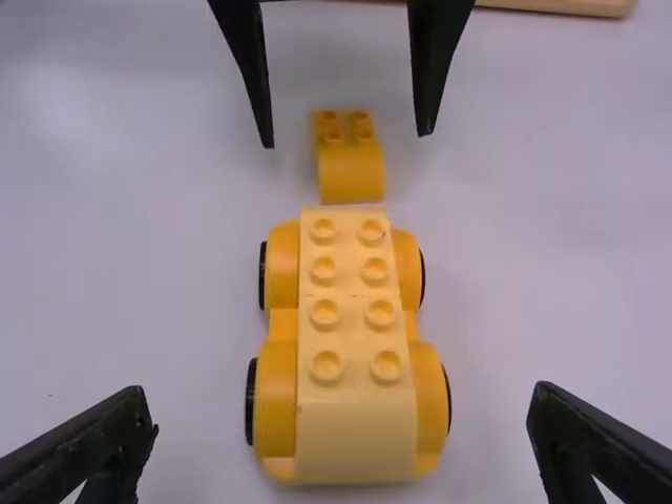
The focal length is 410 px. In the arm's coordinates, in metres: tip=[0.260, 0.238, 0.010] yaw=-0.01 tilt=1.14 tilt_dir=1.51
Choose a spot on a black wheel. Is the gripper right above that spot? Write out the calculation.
Black wheel: at (253, 362)
Where the gripper would land: (334, 426)
Error right in the image ≈ -0.023 m
Error up in the image ≈ 0.020 m
Image right, in the arm's axes = (cos(yaw), sin(yaw)) = (cos(-0.01), sin(-0.01)) = (1.000, -0.010)
Image up, in the arm's axes = (-sin(yaw), cos(yaw)) = (0.010, 1.000)
Move = error right × image right + error up × image up = -0.023 × (1.000, -0.010) + 0.020 × (0.010, 1.000) = (-0.023, 0.020) m
Target = tip + move = (0.260, 0.238) + (-0.023, 0.020) = (0.237, 0.258) m
Length of the move = √((-0.023)² + 0.020²) = 0.030 m
Lined up (within 0.02 m)? 0.030 ≥ 0.02, so no
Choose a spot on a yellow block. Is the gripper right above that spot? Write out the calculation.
Yellow block: at (349, 152)
Where the gripper would land: (334, 426)
Error right in the image ≈ 0.008 m
Error up in the image ≈ 0.129 m
Image right, in the arm's axes = (cos(yaw), sin(yaw)) = (cos(-0.01), sin(-0.01)) = (1.000, -0.010)
Image up, in the arm's axes = (-sin(yaw), cos(yaw)) = (0.010, 1.000)
Move = error right × image right + error up × image up = 0.008 × (1.000, -0.010) + 0.129 × (0.010, 1.000) = (0.009, 0.129) m
Target = tip + move = (0.260, 0.238) + (0.009, 0.129) = (0.269, 0.367) m
Length of the move = √(0.009² + 0.129²) = 0.129 m
Lined up (within 0.02 m)? 0.129 ≥ 0.02, so no
